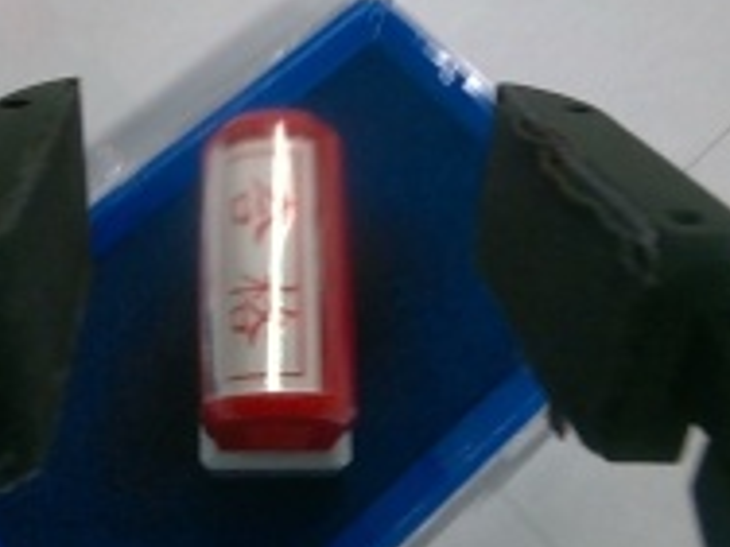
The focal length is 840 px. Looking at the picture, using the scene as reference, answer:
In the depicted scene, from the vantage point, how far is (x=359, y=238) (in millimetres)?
162

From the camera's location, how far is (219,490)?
0.473 ft

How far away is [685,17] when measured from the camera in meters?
0.202

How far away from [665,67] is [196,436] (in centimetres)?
13.1

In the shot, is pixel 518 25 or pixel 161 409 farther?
pixel 518 25

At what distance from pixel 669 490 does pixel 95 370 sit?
108 mm

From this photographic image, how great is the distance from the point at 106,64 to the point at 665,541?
14.8 centimetres

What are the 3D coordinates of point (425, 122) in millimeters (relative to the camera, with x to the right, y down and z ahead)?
(11, -30, 171)

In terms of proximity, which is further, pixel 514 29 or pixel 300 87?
pixel 514 29

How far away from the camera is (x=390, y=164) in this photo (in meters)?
0.168

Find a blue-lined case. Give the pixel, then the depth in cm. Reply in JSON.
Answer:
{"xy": [184, 537], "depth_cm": 14.1}

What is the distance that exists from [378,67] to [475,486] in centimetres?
8.4

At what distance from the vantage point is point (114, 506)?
0.141 m

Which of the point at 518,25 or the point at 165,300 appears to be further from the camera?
the point at 518,25

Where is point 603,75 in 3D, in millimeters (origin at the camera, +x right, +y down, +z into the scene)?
(52, -44, 195)

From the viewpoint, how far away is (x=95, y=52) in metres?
0.184

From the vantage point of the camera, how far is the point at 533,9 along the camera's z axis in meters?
0.199

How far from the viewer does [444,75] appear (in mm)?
173

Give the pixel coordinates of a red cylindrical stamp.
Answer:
(277, 285)
